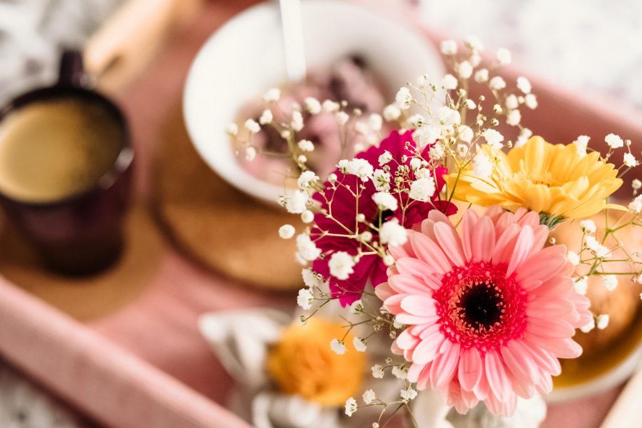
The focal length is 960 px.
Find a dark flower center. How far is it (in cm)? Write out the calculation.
Location: (481, 306)
Edges: (442, 285), (525, 328)
Span in the image = sqrt((525 - 442)^2 + (328 - 285)^2) = 93 px
Physical span ≈ 4.4 cm
Distance = focal length * physical span / span in the image = 960 * 4.4 / 93 = 45.4 cm
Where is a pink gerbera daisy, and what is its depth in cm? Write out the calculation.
Location: (483, 309)
Edges: (429, 214), (533, 393)
Span in the image = sqrt((533 - 429)^2 + (393 - 214)^2) = 207 px
Physical span ≈ 9.7 cm
Distance = focal length * physical span / span in the image = 960 * 9.7 / 207 = 45.0 cm
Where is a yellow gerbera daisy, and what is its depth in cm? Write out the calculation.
Location: (540, 180)
Edges: (447, 180), (621, 182)
Span in the image = sqrt((621 - 447)^2 + (182 - 180)^2) = 174 px
Physical span ≈ 8.3 cm
Distance = focal length * physical span / span in the image = 960 * 8.3 / 174 = 45.8 cm
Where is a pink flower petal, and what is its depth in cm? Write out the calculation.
Location: (497, 376)
Edges: (489, 352), (505, 400)
Span in the image = sqrt((505 - 489)^2 + (400 - 352)^2) = 51 px
Physical span ≈ 2.3 cm
Distance = focal length * physical span / span in the image = 960 * 2.3 / 51 = 43.3 cm
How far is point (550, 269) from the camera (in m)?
0.442
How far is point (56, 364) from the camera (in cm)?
69.3
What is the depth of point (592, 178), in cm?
45.8
